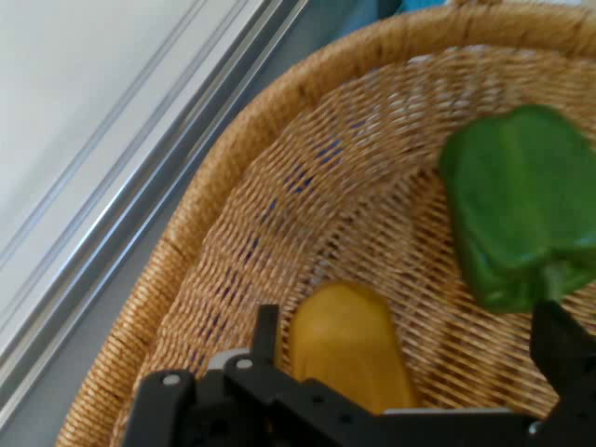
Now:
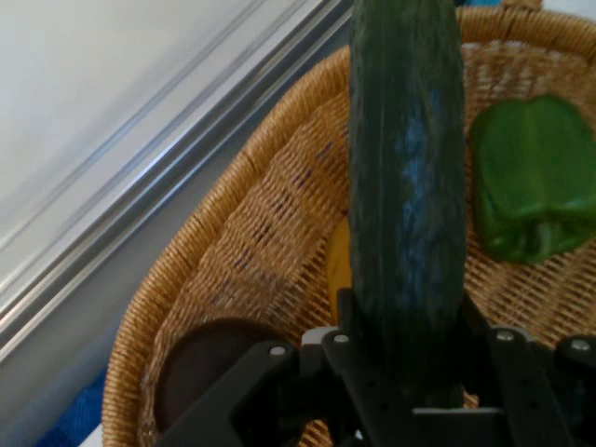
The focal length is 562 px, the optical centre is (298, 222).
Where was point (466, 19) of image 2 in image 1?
[414, 26]
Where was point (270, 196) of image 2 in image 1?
[211, 281]
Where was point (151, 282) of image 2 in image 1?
[70, 434]
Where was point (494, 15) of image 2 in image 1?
[447, 16]
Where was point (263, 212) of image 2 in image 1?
[206, 303]
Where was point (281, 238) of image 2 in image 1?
[235, 328]
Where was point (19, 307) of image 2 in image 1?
out of view
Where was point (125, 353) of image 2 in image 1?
out of view
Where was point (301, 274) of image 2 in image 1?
hidden
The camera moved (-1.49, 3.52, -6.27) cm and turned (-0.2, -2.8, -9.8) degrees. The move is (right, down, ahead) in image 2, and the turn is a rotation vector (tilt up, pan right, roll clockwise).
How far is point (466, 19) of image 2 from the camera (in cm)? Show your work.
In image 1: (414, 26)
Lens distortion: small
Without the rotation = (414, 26) rotated by (0.2, 2.8, 9.8) degrees = (475, 47)
Disparity in y = 47 − 19 = 28 px
Pixels from centre = 47 − 222 = -175 px
Depth = (focal length × move down − pixels from centre × move ahead) ÷ disparity = (562 × 3.52 − (-175) × (-6.27)) ÷ 28 = (1978.24 − 1097.25) ÷ 28 = 880.99 ÷ 28 = 31.5 cm
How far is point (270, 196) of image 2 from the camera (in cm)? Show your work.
In image 1: (211, 281)
Lens distortion: small
Without the rotation = (211, 281) rotated by (0.2, 2.8, 9.8) degrees = (230, 265)
Disparity in y = 265 − 196 = 69 px
Pixels from centre = 265 − 222 = 43 px
Depth = (focal length × move down − pixels from centre × move ahead) ÷ disparity = (562 × 3.52 − 43 × (-6.27)) ÷ 69 = (1978.24 − (-269.61)) ÷ 69 = 2247.85 ÷ 69 = 32.6 cm
